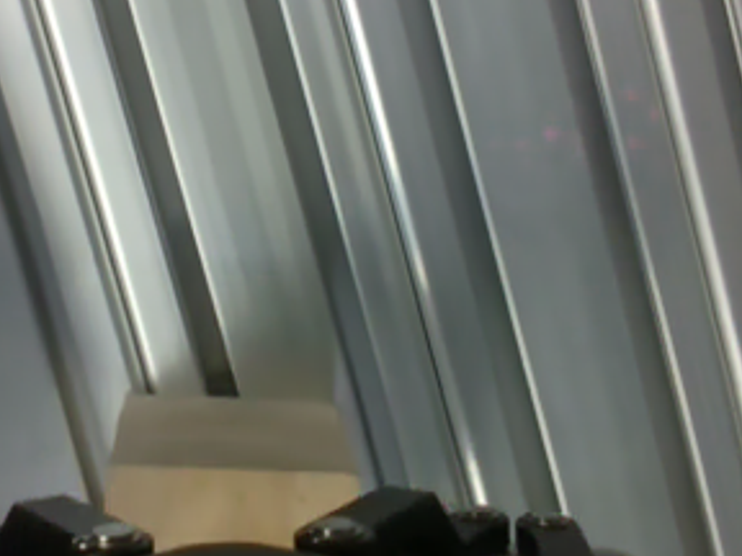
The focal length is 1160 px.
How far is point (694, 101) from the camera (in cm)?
32.3
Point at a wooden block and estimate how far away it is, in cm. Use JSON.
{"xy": [233, 467], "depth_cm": 27.2}
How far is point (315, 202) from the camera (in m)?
0.323
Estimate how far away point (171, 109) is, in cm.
31.9
